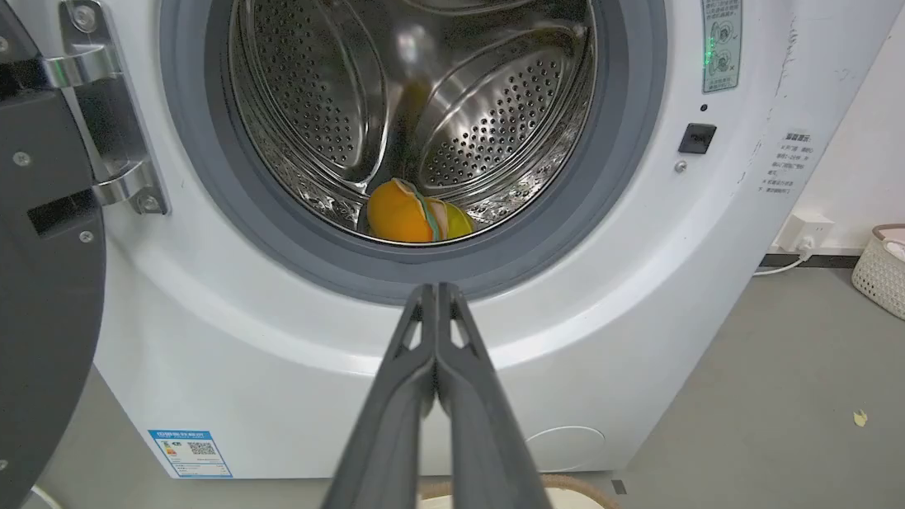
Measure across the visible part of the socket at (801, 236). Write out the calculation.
True size ≈ 10.2 cm
Endpoints: (794, 251), (815, 213)
Apparent size = √((815 − 794)² + (251 − 213)²) = 43 px
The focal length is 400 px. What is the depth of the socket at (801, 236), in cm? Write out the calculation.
Distance = focal length × true size ÷ apparent size = 400 × 10.2 ÷ 43 = 94.9 cm
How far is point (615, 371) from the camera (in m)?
0.422
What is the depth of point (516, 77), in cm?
60.6
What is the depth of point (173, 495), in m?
0.516
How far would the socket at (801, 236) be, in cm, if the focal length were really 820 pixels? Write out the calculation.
Distance = focal length × true size ÷ apparent size = 820 × 10.2 ÷ 43 = 194.5 cm
